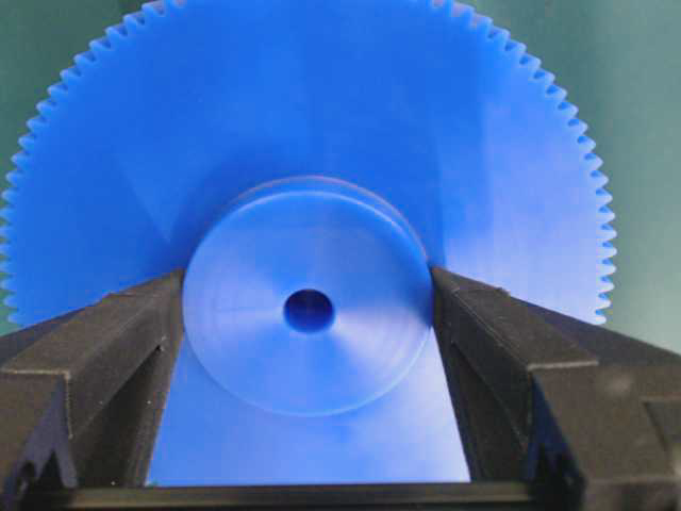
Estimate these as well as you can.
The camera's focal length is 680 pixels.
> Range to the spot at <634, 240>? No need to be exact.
Around 25 centimeters
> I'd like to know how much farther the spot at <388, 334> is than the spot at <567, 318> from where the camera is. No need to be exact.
Around 4 centimeters
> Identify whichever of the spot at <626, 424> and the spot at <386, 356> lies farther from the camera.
The spot at <386, 356>
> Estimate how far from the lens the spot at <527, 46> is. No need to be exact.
Around 23 centimeters
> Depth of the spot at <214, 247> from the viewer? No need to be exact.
Around 16 centimeters
